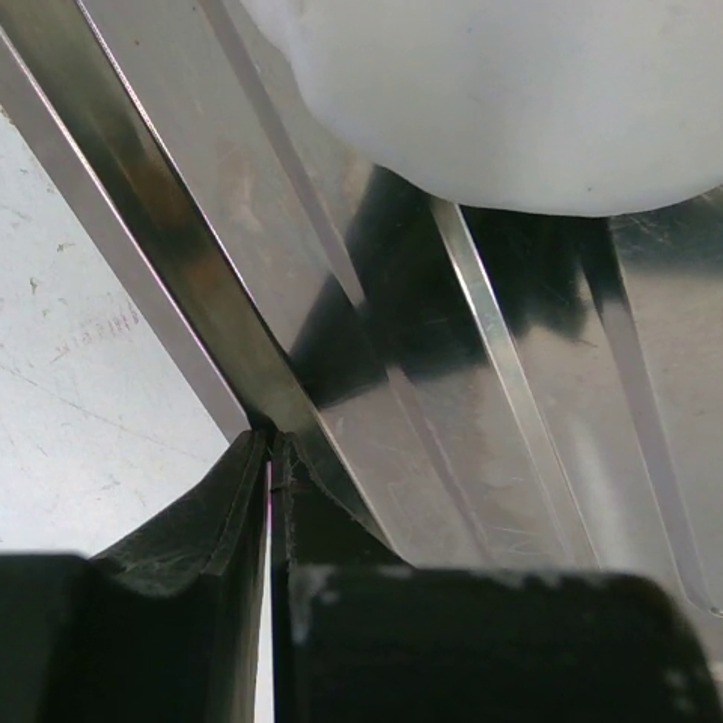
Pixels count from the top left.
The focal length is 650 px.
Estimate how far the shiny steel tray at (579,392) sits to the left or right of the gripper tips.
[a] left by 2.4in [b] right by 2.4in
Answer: [b]
